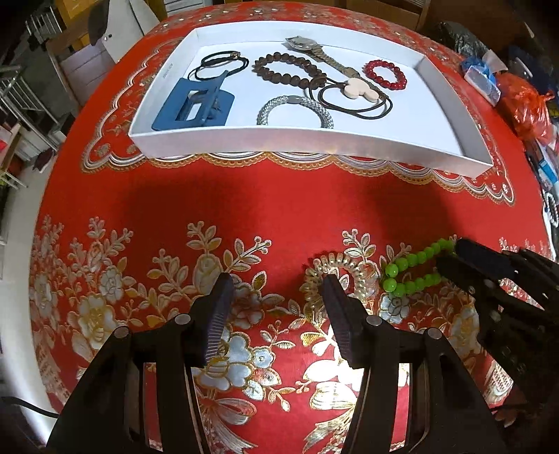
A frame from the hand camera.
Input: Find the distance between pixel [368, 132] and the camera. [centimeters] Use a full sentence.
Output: In this image, the depth of pixel [368, 132] is roughly 16.1 cm.
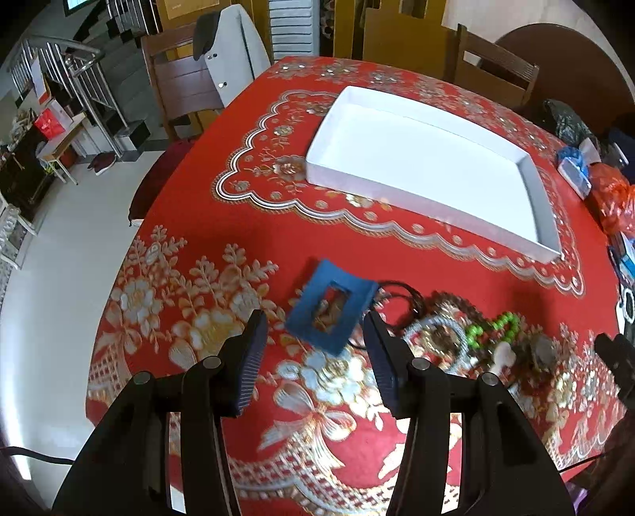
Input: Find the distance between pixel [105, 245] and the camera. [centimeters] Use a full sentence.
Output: In this image, the depth of pixel [105, 245] is roughly 111.0 cm.
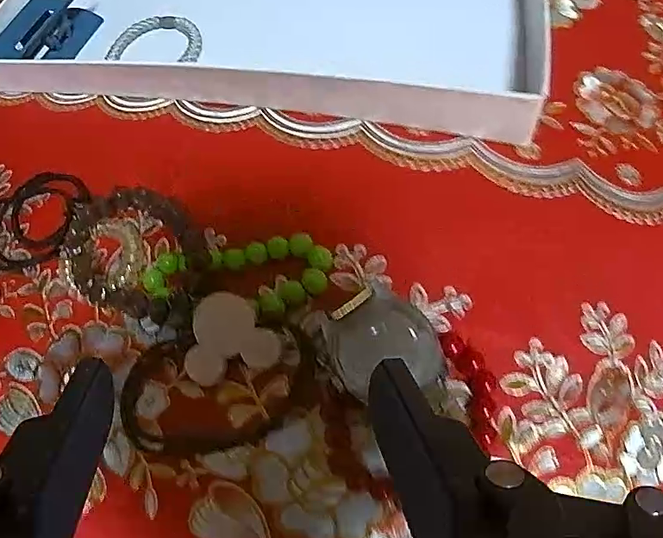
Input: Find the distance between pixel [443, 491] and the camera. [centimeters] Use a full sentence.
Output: In this image, the depth of pixel [443, 491] is roughly 8.1 cm.
